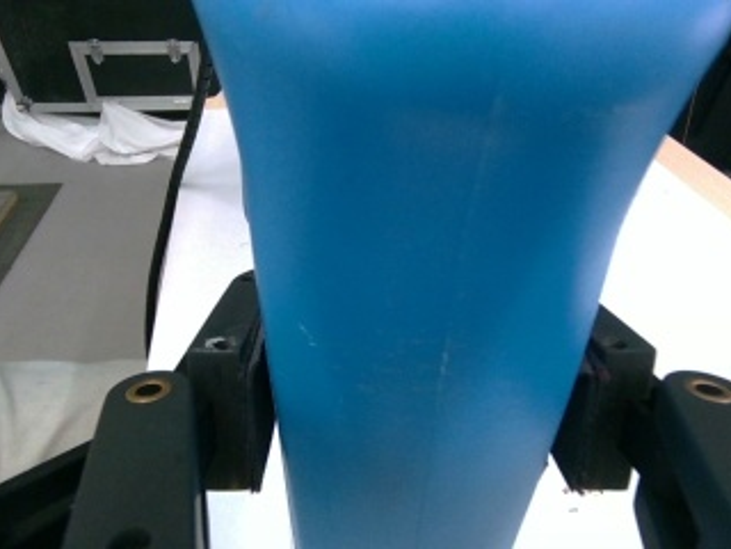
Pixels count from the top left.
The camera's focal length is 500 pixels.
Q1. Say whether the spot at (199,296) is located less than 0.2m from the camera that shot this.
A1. no

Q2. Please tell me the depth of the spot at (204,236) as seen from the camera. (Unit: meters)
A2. 0.41m

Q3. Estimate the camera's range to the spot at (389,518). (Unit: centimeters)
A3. 8cm

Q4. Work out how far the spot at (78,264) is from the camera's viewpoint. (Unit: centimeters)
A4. 136cm

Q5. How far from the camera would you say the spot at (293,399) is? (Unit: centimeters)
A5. 7cm

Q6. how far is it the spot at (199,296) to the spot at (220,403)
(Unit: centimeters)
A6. 30cm

